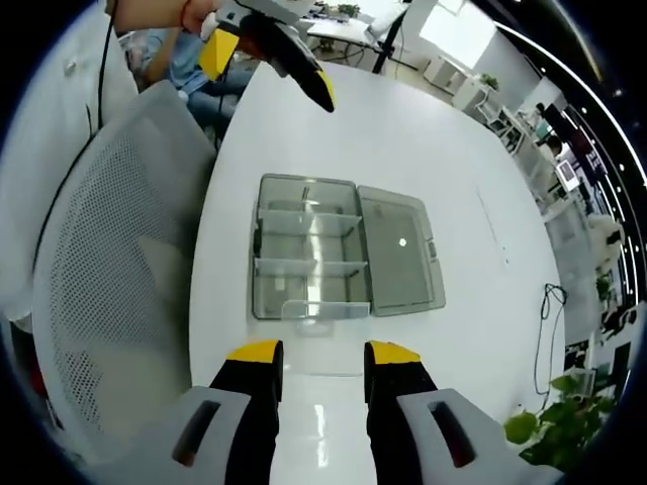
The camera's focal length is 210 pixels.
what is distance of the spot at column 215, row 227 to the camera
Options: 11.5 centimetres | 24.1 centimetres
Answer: 24.1 centimetres
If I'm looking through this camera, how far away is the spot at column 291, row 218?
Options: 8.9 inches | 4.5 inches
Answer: 8.9 inches
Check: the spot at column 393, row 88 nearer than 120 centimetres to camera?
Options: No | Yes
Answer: Yes
